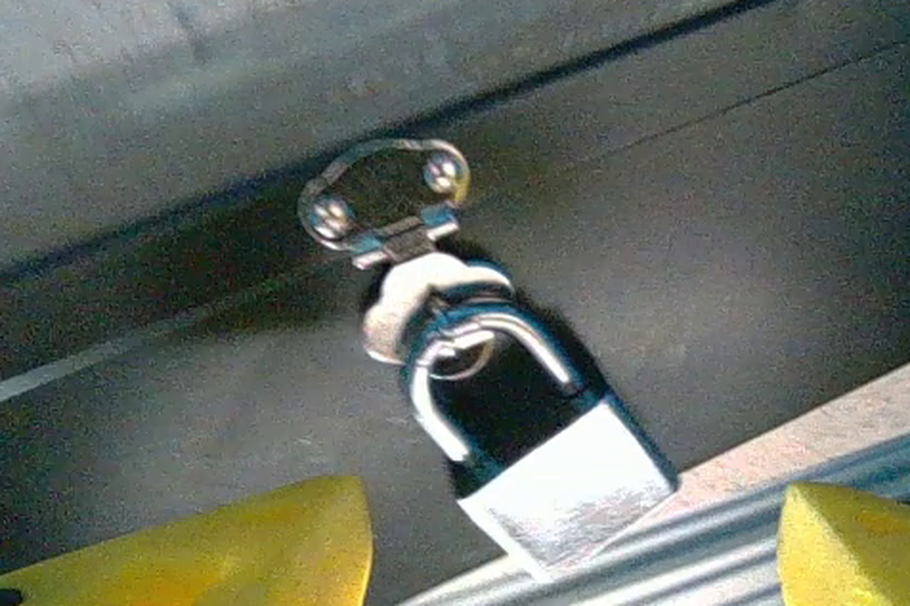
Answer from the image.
Along the line the hand is pointing, how far ahead of the fingertips does the padlock near (551, 505) lie? (in m) Leave out the unit.
0.019
How far left or right should I steer the arm to line up with the padlock near (551, 505)? (in m)
left: 0.003
